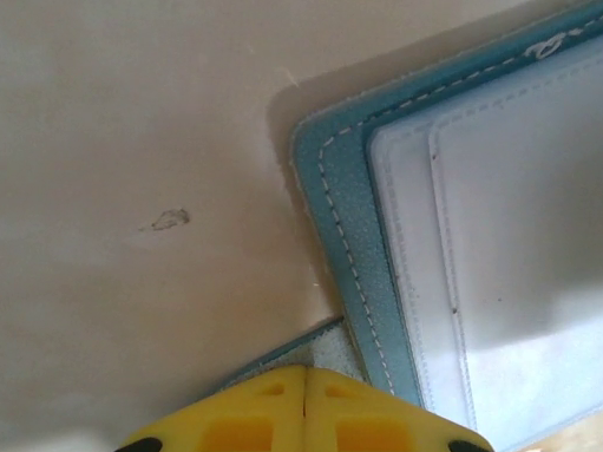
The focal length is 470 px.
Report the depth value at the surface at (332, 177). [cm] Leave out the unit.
7.3

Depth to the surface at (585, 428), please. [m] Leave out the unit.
0.144

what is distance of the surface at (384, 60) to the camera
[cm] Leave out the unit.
6.9

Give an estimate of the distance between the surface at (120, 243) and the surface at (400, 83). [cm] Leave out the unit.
4.9

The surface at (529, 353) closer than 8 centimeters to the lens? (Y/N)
N.

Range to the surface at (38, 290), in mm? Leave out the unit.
69

